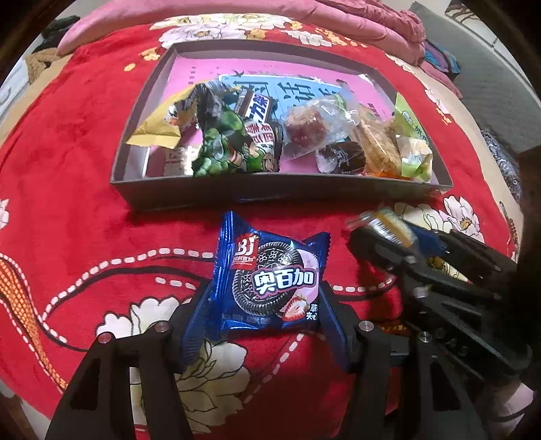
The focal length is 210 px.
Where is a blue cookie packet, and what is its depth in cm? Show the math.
Location: (265, 280)
Opposite edges: (213, 274), (317, 289)
Size in pixels = sqrt((317 - 213)^2 + (289 - 274)^2) = 105 px
True size ≈ 5.6 cm
Depth = focal length * true size / size in pixels = 210 * 5.6 / 105 = 11.2 cm
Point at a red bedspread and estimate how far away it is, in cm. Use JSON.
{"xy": [87, 239], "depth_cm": 10.3}
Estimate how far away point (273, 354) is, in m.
0.103
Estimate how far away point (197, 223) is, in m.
0.125
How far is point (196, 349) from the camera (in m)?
0.079
